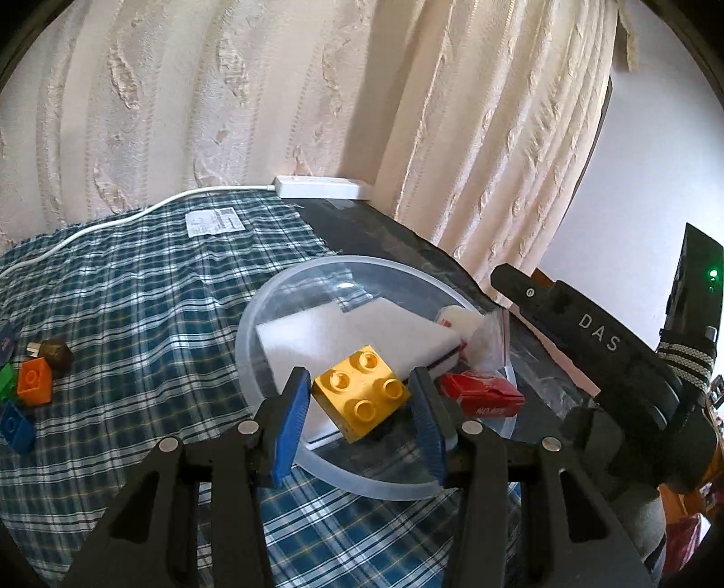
What would you say the width of the yellow brick is? (Unit: meters) Answer in a sentence.
Answer: I'd estimate 0.033m.
Of the two, the yellow brick and the blue plaid cloth, which one is farther back? Answer in a sentence.
Answer: It would be the blue plaid cloth.
